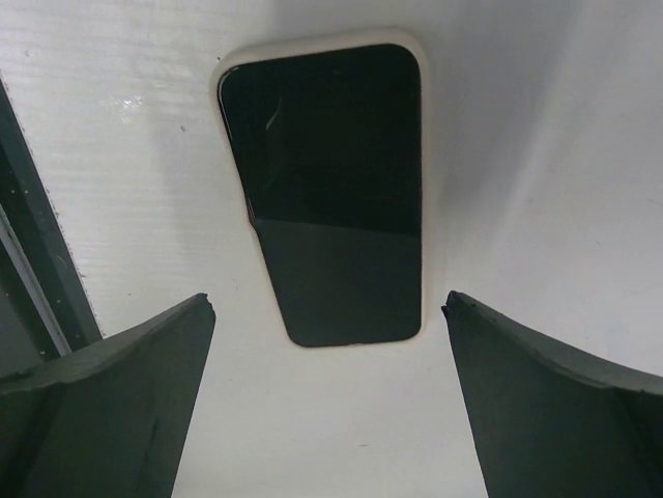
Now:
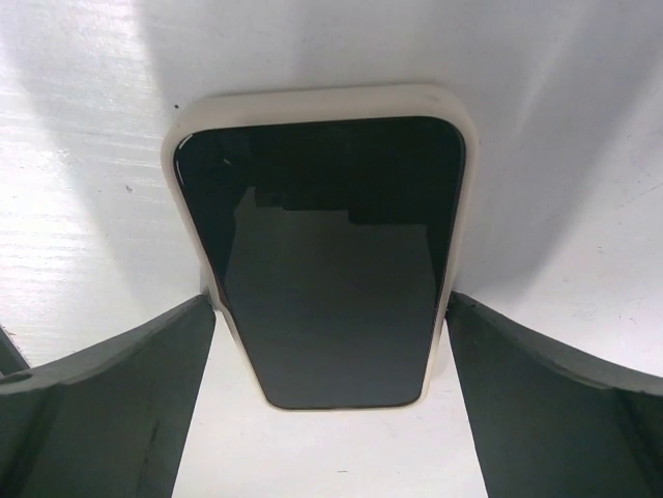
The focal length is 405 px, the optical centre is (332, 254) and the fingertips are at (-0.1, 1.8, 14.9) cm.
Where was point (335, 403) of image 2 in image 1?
[348, 339]
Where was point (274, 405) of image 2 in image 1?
[295, 342]
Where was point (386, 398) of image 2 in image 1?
[392, 332]
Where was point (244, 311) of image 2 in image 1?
[268, 232]
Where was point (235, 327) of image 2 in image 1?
[261, 249]
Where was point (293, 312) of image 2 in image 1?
[306, 227]
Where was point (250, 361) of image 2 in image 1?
[273, 290]
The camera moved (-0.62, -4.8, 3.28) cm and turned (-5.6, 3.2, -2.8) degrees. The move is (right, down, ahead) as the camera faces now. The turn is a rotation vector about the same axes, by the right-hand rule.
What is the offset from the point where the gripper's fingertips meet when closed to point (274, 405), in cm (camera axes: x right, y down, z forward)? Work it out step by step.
In image 1: (295, 342)
Lens distortion: small
Corrected for the turn = (295, 342) rotated by (5.6, -3.2, 2.8) degrees = (270, 299)
Shift in y = 299 − 405 = -106 px
Pixels from centre = 299 − 254 = 45 px
Depth = (focal length × move down − pixels from centre × move ahead) / shift = (405 × (-4.8) − 45 × 3.28) / (-106) = (-1944 − 147.6) / (-106) = -2091.6 / (-106) = 19.7 cm
Right of the camera = (x − centre x) × depth / focal length = (274 − 332) × 19.7 / 405 = -2.8 cm
Down from the camera = (y − centre y) × depth / focal length = (405 − 254) × 19.7 / 405 = 7.3 cm
From the fingertips = (right, down, depth) − fingertips = (-2.8, 7.3, 19.7) − (-0.1, 1.8, 14.9) = (-2.7, 5.5, 4.8) cm
Between the fingers? no
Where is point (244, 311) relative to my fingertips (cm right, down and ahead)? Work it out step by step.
In image 1: (268, 232)
Lens distortion: small
Corrected for the turn = (268, 232) rotated by (5.6, -3.2, 2.8) degrees = (246, 188)
Shift in y = 188 − 311 = -123 px
Pixels from centre = 188 − 254 = -66 px
Depth = (focal length × move down − pixels from centre × move ahead) / shift = (405 × (-4.8) − (-66) × 3.28) / (-123) = (-1944 − (-216.48)) / (-123) = -1727.52 / (-123) = 14.0 cm
Right of the camera = (x − centre x) × depth / focal length = (244 − 332) × 14.0 / 405 = -3.0 cm
Down from the camera = (y − centre y) × depth / focal length = (311 − 254) × 14.0 / 405 = 2.0 cm
From the fingertips = (right, down, depth) − fingertips = (-3.0, 2.0, 14.0) − (-0.1, 1.8, 14.9) = (-2.9, 0.2, -0.9) cm
Between the fingers? maybe
